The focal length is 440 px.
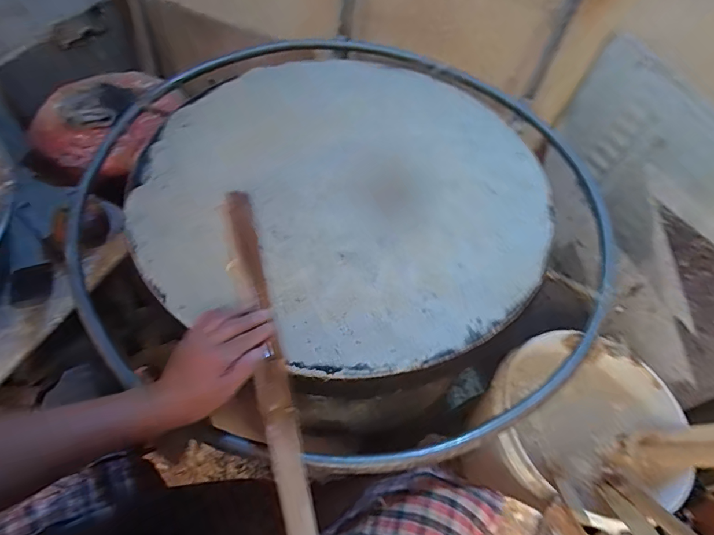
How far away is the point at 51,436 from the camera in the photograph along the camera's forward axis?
0.378 meters

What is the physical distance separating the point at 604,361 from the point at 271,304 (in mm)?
602

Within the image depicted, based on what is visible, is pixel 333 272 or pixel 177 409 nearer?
pixel 177 409

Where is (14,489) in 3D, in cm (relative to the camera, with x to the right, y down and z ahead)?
(-28.8, 18.7, 37.1)

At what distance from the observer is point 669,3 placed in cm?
77.6

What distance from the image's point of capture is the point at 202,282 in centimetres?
56.2

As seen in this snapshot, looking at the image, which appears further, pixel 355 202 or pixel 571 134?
pixel 571 134

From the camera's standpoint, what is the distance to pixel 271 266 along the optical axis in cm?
58.2

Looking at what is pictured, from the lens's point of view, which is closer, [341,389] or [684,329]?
[341,389]

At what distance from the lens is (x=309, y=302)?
22.13 inches

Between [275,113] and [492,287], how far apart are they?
18.49 inches

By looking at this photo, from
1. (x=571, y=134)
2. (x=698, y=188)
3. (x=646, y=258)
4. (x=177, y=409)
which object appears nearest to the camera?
(x=177, y=409)

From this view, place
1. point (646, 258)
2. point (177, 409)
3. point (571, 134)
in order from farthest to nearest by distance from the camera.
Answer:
point (571, 134) → point (646, 258) → point (177, 409)

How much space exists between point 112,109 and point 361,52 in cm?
54.5

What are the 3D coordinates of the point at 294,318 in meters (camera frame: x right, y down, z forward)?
(-0.078, 0.063, 0.548)

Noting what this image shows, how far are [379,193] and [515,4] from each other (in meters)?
0.566

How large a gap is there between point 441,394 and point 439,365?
1.024 ft

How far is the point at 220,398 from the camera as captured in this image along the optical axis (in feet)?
1.487

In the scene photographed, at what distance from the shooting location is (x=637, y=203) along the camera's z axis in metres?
0.854

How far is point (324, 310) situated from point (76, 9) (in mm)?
1335

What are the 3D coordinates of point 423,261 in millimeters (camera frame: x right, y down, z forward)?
(91, -8, 610)

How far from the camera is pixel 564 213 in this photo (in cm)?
100.1

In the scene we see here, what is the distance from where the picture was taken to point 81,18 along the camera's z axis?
1102 millimetres
